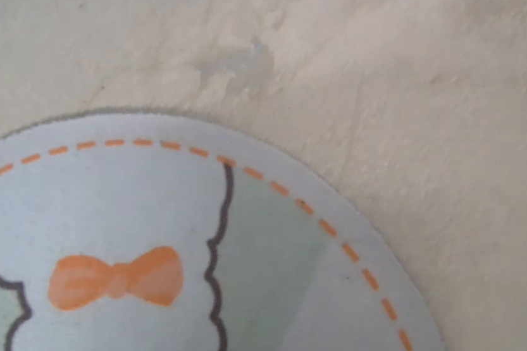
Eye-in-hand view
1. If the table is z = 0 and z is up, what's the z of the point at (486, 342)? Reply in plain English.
Measured up from the table, the point at (486, 342) is at 0.0 centimetres.
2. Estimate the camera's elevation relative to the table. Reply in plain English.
The camera is 10.5 centimetres above the table.
